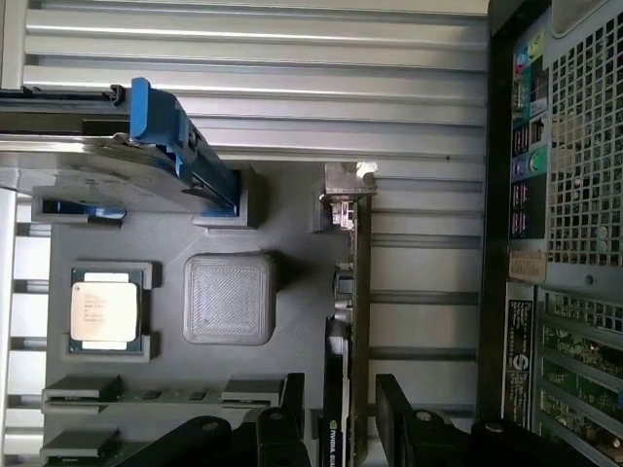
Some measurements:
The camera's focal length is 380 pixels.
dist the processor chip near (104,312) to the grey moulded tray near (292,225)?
About 13.3 centimeters.
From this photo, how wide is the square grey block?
roughly 2.9 centimeters
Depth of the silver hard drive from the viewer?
That's 13.0 centimeters.
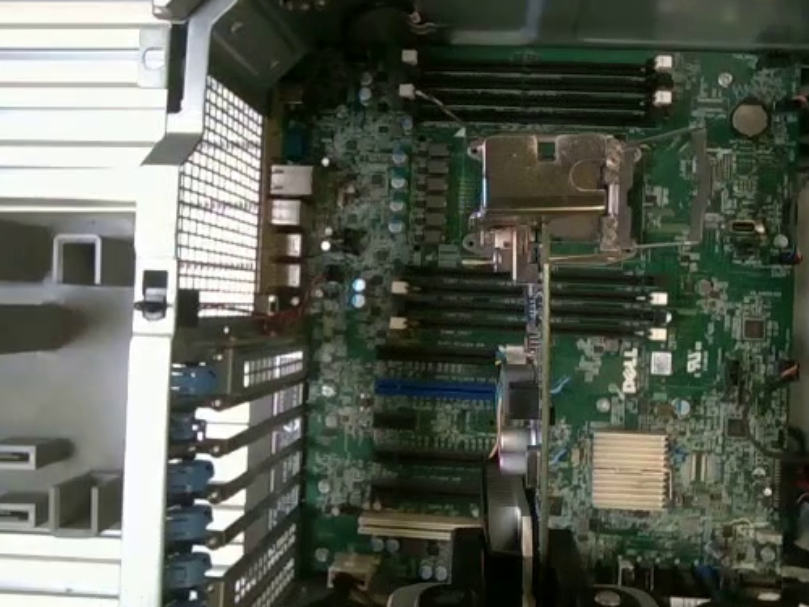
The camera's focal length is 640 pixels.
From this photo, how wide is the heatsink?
roughly 4.4 centimeters
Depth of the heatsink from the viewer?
That's 37.1 centimeters.
